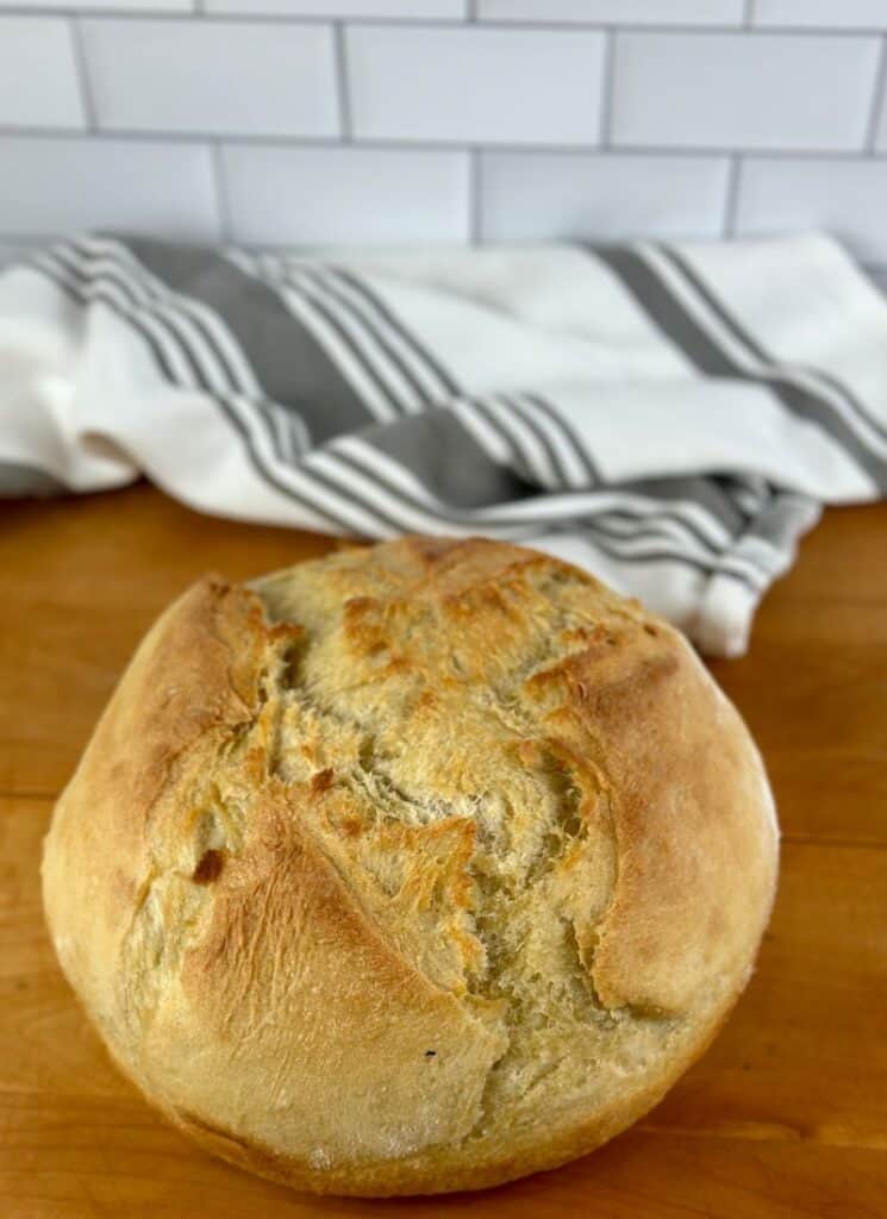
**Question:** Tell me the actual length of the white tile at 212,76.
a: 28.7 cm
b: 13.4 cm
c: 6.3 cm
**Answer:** b

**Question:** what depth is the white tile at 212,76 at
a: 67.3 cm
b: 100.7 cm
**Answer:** b

